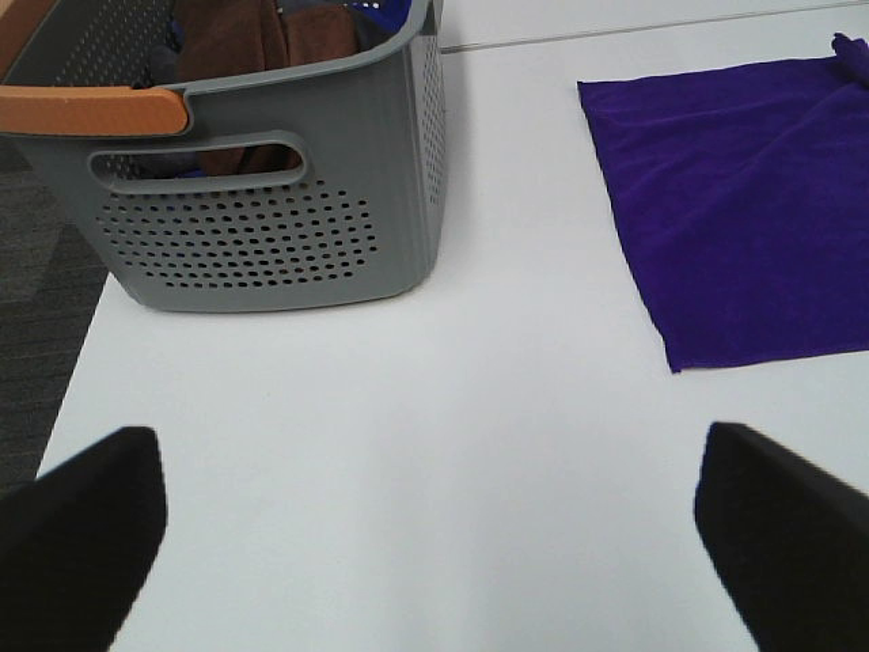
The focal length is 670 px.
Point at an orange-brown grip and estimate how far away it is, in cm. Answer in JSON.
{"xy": [88, 110], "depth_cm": 33.4}
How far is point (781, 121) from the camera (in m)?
0.554
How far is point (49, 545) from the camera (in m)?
0.087
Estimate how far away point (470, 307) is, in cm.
46.6
